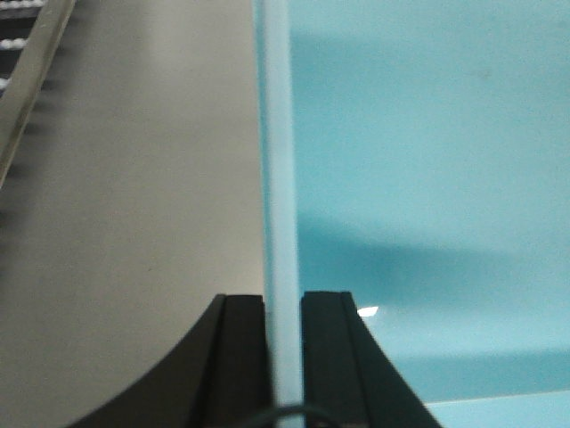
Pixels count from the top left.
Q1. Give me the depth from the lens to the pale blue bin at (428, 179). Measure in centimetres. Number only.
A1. 19

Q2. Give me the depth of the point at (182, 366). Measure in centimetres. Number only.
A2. 8

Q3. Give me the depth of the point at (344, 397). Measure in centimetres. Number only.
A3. 7

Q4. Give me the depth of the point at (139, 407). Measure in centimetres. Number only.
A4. 7

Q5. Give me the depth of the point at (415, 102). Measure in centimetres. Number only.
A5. 20

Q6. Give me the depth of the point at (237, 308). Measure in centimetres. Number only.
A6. 10

